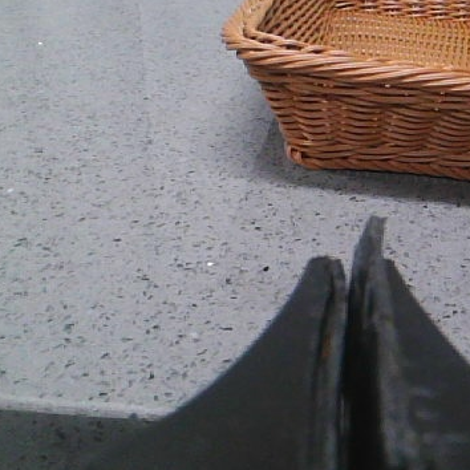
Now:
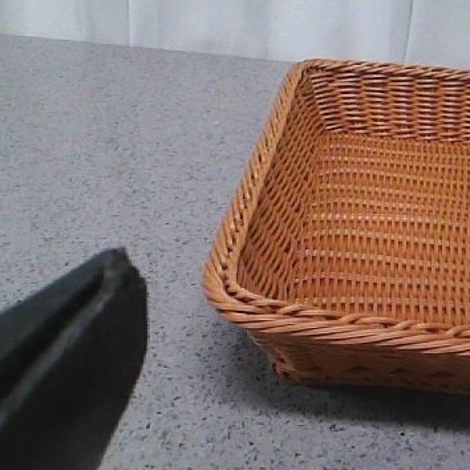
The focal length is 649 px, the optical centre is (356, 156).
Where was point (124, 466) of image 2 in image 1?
[137, 212]
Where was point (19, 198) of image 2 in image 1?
[22, 39]
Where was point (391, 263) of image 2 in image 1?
hidden
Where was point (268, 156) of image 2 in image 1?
out of view
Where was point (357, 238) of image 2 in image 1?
hidden
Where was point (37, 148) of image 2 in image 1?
[41, 9]
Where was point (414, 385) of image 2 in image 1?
[436, 169]
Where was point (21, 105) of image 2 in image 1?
out of view
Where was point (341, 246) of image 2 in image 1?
hidden
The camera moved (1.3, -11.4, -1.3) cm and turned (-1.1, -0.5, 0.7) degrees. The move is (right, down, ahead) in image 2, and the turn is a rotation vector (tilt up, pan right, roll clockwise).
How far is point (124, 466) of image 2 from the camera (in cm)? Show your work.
Match in image 1: (137, 212)
Lens distortion: small
Corrected for the turn = (137, 212) rotated by (1.1, 0.5, -0.7) degrees = (144, 202)
Disparity in y = 202 - 466 = -264 px
Pixels from centre = 202 - 156 = 46 px
Depth = (focal length · move down - pixels from centre · move ahead) / disparity = (649 · (-11.4) - 46 · (-1.3)) / (-264) = (-7398.6 - (-59.8)) / (-264) = -7338.8 / (-264) = 27.8 cm
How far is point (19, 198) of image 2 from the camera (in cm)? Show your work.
Match in image 1: (22, 39)
Lens distortion: small
Corrected for the turn = (22, 39) rotated by (1.1, 0.5, -0.7) degrees = (26, 31)
Disparity in y = 31 - 198 = -167 px
Pixels from centre = 31 - 156 = -125 px
Depth = (focal length · move down - pixels from centre · move ahead) / disparity = (649 · (-11.4) - (-125) · (-1.3)) / (-167) = (-7398.6 - 162.5) / (-167) = -7561.1 / (-167) = 45.3 cm
